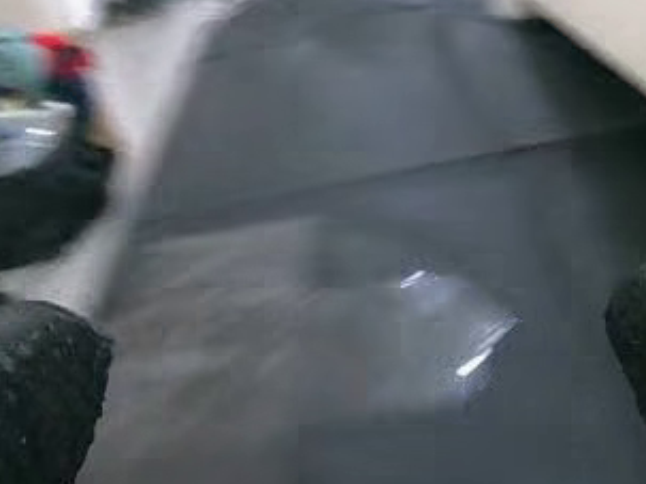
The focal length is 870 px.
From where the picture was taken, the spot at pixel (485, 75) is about thirty-nine centimetres away.
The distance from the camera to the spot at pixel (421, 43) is forty-four centimetres.
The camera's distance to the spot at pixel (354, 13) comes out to fifty-one centimetres.
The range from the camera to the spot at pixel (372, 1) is fifty-two centimetres.
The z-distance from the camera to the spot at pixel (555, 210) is twenty-seven centimetres.
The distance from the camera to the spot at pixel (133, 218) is thirty-three centimetres.
